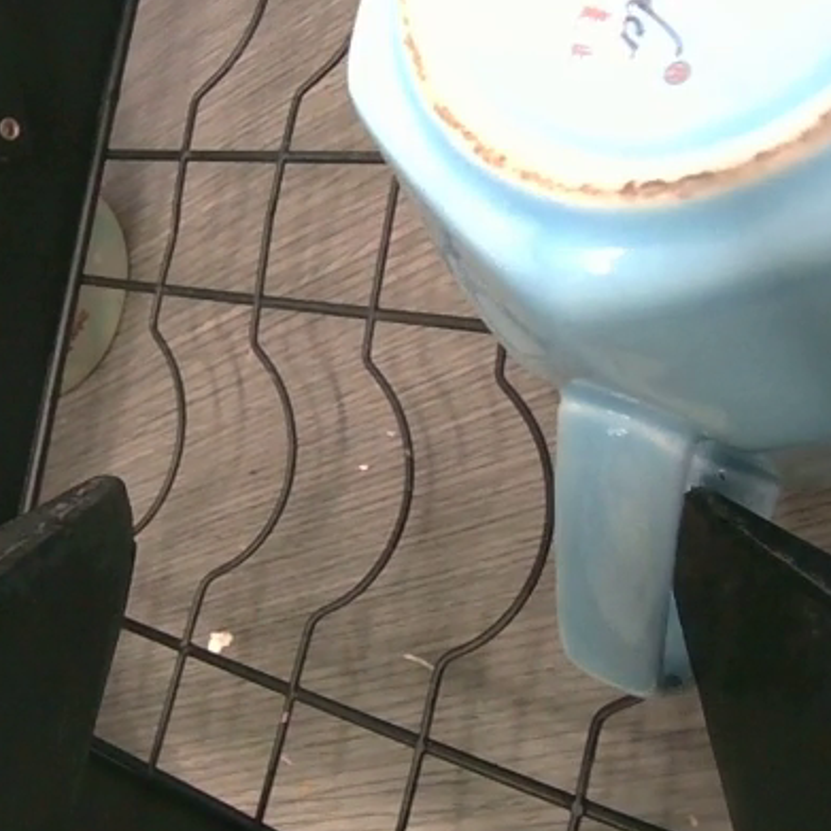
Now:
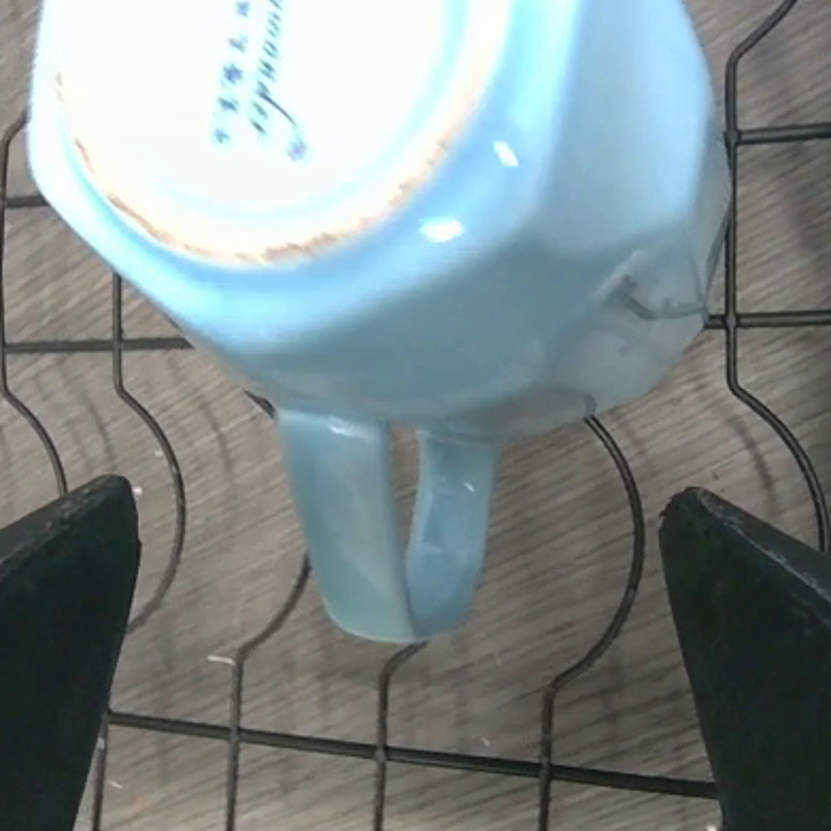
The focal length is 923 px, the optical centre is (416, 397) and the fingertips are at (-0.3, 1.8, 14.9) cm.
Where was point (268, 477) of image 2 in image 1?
[502, 478]
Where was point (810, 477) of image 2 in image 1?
out of view
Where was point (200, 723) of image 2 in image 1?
[383, 721]
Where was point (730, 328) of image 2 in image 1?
out of view
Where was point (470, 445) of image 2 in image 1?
[748, 481]
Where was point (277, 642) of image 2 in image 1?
[479, 655]
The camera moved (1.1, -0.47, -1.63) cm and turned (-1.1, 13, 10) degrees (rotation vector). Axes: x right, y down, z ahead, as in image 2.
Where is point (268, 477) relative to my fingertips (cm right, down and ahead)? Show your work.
Same point in image 1: (502, 478)
Lens distortion: small
With the camera's turn undone = (502, 478) rotated by (1.1, -13, -10) degrees = (304, 463)
Shift in x = 304 - 268 = 36 px
Pixels from centre = 304 - 416 = -112 px
Depth = (focal length * move right - pixels from centre * move ahead) / shift = (923 * 1.1 - (-112) * (-1.63)) / 36 = (1015.3 - 182.56) / 36 = 832.74 / 36 = 23.1 cm
Right of the camera = (x - centre x) * depth / focal length = (268 - 416) * 23.1 / 923 = -3.7 cm
Down from the camera = (y - centre y) * depth / focal length = (477 - 397) * 23.1 / 923 = 2.0 cm
From the fingertips = (right, down, depth) - fingertips = (-3.7, 2.0, 23.1) - (-0.3, 1.8, 14.9) = (-3.4, 0.2, 8.2) cm
Between the fingers? no
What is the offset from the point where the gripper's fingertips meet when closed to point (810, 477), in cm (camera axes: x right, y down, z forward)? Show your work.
Same point in image 1: out of view, so can't triangulate
Estimated depth ~ 18.5 cm
Right of the camera = (x - centre x) * depth / focal length = (810 - 416) * 18.5 / 923 = 7.9 cm
Down from the camera = (y - centre y) * depth / focal length = (477 - 397) * 18.5 / 923 = 1.6 cm
From the fingertips = (right, down, depth) - fingertips = (7.9, 1.6, 18.5) - (-0.3, 1.8, 14.9) = (8.2, -0.2, 3.6) cm
Between the fingers? no
